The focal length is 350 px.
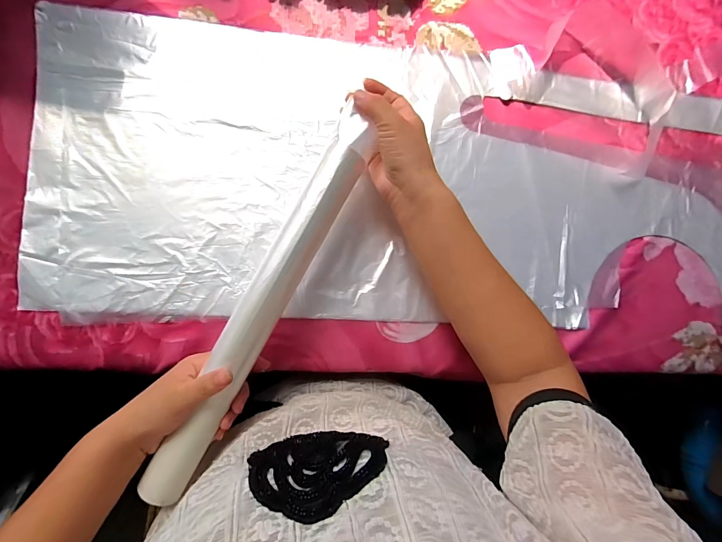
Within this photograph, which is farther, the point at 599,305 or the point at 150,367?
the point at 599,305

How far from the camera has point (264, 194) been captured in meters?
0.375

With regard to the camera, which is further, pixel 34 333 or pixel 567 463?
pixel 34 333

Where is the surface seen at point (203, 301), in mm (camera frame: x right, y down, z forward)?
(-166, 31, 365)

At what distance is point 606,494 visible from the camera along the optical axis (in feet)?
0.698

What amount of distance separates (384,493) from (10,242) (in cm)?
41.9

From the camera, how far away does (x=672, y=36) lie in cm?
43.2

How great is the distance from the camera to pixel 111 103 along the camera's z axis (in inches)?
14.15

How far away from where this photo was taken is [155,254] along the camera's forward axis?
36.0cm

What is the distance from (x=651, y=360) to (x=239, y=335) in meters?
0.478

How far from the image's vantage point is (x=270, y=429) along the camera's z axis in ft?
1.030

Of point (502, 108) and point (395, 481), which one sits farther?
point (502, 108)

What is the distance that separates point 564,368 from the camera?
0.962 feet

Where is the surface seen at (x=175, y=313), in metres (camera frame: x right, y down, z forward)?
(-0.192, 0.044, 0.361)

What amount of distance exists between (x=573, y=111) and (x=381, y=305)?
0.331 meters

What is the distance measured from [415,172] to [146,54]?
314 millimetres

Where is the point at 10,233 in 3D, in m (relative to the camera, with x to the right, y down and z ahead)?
(-0.348, -0.037, 0.346)

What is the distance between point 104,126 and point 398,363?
398 millimetres

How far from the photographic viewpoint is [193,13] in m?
0.370

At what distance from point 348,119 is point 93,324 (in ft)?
1.066

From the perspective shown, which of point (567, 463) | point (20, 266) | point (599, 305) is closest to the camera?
point (567, 463)

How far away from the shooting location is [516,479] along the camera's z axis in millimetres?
255

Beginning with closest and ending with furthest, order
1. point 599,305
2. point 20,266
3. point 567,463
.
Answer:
1. point 567,463
2. point 20,266
3. point 599,305
